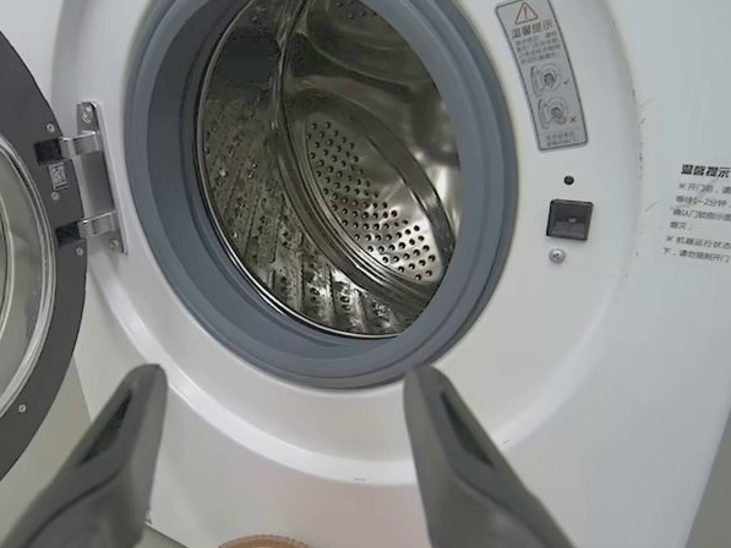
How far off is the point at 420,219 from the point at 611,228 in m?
0.407

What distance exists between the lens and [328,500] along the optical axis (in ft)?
1.684

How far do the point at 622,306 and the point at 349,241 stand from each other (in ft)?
1.504

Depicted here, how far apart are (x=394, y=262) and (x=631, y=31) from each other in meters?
0.500

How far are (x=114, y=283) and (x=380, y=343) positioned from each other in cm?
28.6

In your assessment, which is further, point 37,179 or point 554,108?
point 37,179

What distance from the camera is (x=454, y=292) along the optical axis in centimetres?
40.9

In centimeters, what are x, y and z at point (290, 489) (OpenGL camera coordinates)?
(-6.9, -19.5, -53.0)

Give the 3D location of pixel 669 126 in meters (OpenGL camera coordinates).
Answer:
(0.142, 0.070, -0.312)

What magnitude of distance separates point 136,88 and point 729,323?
432mm

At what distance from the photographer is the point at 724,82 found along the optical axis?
0.296 meters

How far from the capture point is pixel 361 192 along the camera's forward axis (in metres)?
0.769

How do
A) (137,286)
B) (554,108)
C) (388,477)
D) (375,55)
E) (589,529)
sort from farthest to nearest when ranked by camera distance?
(375,55), (137,286), (388,477), (589,529), (554,108)

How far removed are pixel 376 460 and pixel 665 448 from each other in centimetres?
21.3

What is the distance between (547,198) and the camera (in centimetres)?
36.8

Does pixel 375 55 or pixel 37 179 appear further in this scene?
pixel 375 55

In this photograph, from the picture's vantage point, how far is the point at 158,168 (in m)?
0.512

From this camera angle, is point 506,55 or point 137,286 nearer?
point 506,55

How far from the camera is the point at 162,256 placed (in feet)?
1.745

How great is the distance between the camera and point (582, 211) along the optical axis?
0.359 meters

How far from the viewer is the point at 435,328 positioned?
427mm

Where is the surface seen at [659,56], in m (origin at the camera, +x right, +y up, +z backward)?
(0.134, 0.101, -0.303)

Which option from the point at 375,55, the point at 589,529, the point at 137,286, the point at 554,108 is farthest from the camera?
the point at 375,55
